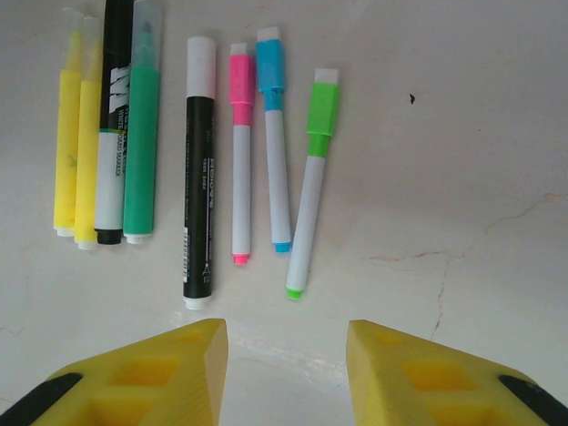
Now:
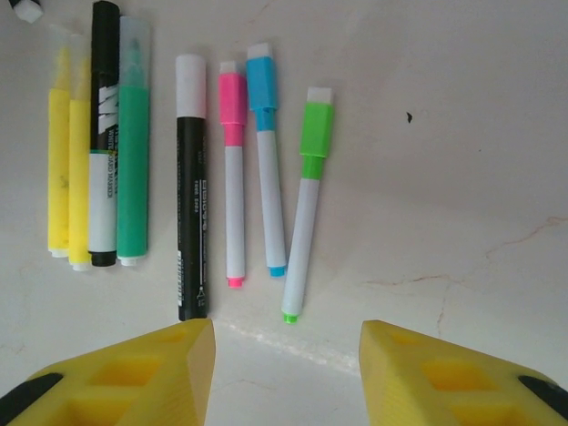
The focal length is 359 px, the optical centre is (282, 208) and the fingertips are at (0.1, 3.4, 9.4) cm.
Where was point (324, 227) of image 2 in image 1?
[328, 205]
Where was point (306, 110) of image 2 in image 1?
[313, 90]
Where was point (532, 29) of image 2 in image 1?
[527, 17]
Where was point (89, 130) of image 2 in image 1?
[99, 110]
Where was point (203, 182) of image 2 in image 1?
[211, 160]
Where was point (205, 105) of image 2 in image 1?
[214, 85]
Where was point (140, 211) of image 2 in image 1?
[148, 190]
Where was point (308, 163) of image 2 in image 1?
[314, 141]
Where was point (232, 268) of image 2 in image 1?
[238, 244]
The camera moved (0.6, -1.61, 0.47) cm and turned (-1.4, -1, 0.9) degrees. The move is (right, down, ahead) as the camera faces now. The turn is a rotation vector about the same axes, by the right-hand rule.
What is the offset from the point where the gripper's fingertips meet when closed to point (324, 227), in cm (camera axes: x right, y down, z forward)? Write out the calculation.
Match in image 1: (328, 205)
Lens distortion: small
Without the rotation = (328, 205) rotated by (1.4, 1, -0.9) degrees = (334, 195)
Parallax in y = 195 − 227 = -32 px
Pixels from centre = 195 − 208 = -13 px
Depth = (focal length × move down − pixels from centre × move ahead) ÷ parallax = (359 × (-1.61) − (-13) × 0.47) ÷ (-32) = (-577.99 − (-6.11)) ÷ (-32) = -571.88 ÷ (-32) = 17.9 cm
Right of the camera = (x − centre x) × depth ÷ focal length = (324 − 282) × 17.9 ÷ 359 = 2.1 cm
Down from the camera = (y − centre y) × depth ÷ focal length = (227 − 208) × 17.9 ÷ 359 = 0.9 cm
From the fingertips = (right, down, depth) − fingertips = (2.1, 0.9, 17.9) − (0.1, 3.4, 9.4) = (2.0, -2.5, 8.5) cm
Would the fingertips close on that exact spot? no
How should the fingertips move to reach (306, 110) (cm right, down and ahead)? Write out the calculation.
Match in image 1: (313, 90)
Lens distortion: small
Without the rotation = (313, 90) rotated by (1.4, 1, -0.9) degrees = (318, 79)
Parallax in y = 79 − 110 = -31 px
Pixels from centre = 79 − 208 = -129 px
Depth = (focal length × move down − pixels from centre × move ahead) ÷ parallax = (359 × (-1.61) − (-129) × 0.47) ÷ (-31) = (-577.99 − (-60.63)) ÷ (-31) = -517.36 ÷ (-31) = 16.7 cm
Right of the camera = (x − centre x) × depth ÷ focal length = (306 − 282) × 16.7 ÷ 359 = 1.1 cm
Down from the camera = (y − centre y) × depth ÷ focal length = (110 − 208) × 16.7 ÷ 359 = -4.6 cm
From the fingertips = (right, down, depth) − fingertips = (1.1, -4.6, 16.7) − (0.1, 3.4, 9.4) = (1.0, -8.0, 7.3) cm
Would the fingertips close on that exact spot? no
